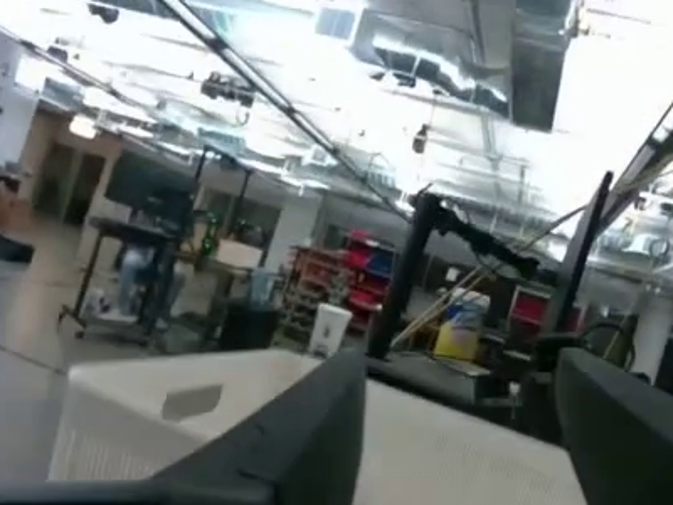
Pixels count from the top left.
Could you check if the spot at pixel (623,31) is closer to the camera than 2 metres? True or false?
=> False
Which would the camera see as farther away: the spot at pixel (98,123) or the spot at pixel (21,347)?
=> spot at pixel (98,123)
What is the distance between the spot at pixel (603,51) and the spot at pixel (268,221), measured point to point (m)? Number only.
=> 3.1
Using depth, how far is the spot at pixel (98,123) from the spot at pixel (623,31) (m)? Number only.
=> 4.4
